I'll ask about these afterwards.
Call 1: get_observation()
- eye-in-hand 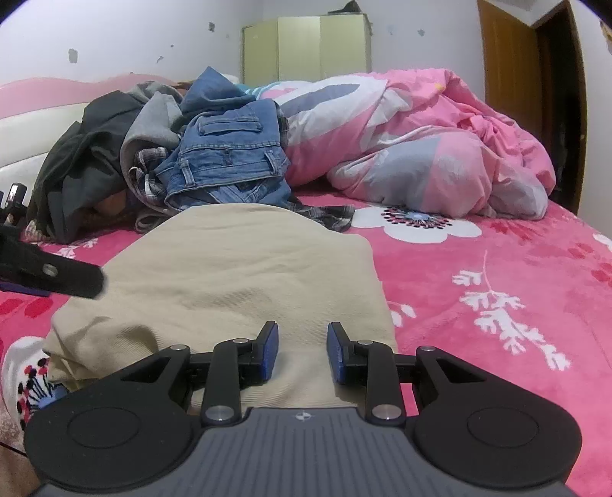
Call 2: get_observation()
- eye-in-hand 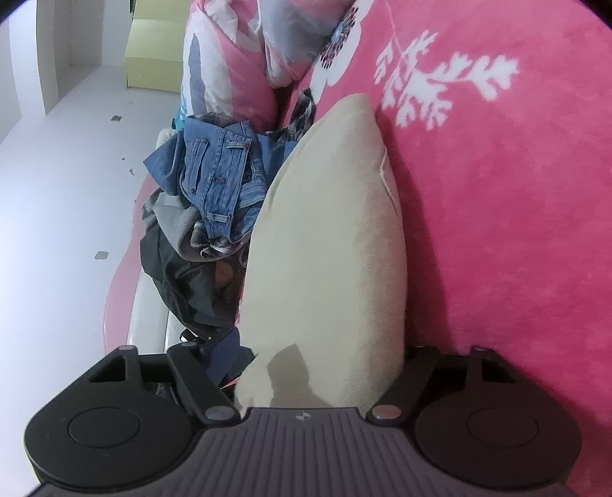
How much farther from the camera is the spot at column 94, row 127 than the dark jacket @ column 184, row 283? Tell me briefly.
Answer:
by 0.96 m
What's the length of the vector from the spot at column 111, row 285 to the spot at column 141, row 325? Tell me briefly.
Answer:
About 0.29 m.
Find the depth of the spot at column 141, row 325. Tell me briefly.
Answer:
1.20 m from the camera.
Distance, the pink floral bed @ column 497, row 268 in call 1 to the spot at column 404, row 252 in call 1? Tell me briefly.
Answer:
Around 0.13 m.
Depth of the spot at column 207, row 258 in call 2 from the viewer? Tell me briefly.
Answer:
I'd say 0.62 m.
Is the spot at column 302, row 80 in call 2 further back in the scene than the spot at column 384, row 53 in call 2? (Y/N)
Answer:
Y
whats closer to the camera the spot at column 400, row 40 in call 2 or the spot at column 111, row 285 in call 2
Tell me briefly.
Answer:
Looks like the spot at column 400, row 40 in call 2.
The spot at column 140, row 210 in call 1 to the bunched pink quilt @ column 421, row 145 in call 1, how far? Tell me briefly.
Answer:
That's roughly 0.56 m.
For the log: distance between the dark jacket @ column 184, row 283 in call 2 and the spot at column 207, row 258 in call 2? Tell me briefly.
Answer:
It comes to 0.10 m.
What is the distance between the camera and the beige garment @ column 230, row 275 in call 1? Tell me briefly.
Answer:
The depth is 0.18 m.
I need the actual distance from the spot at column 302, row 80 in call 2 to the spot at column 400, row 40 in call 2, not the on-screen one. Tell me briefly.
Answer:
About 0.38 m, straight-line.
